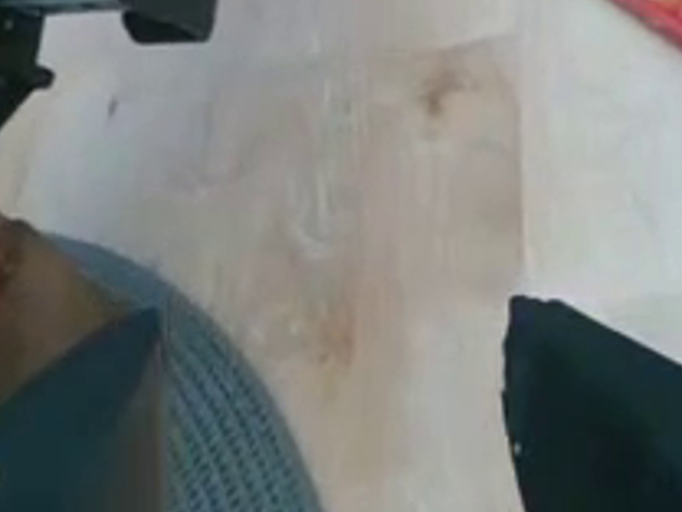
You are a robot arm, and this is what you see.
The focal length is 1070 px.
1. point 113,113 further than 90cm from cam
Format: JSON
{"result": false}
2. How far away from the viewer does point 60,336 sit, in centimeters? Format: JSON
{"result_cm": 32.0}
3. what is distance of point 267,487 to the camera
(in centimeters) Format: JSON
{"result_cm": 27.6}
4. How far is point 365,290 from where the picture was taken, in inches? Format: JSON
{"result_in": 11.6}
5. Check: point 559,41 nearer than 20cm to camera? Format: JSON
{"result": false}
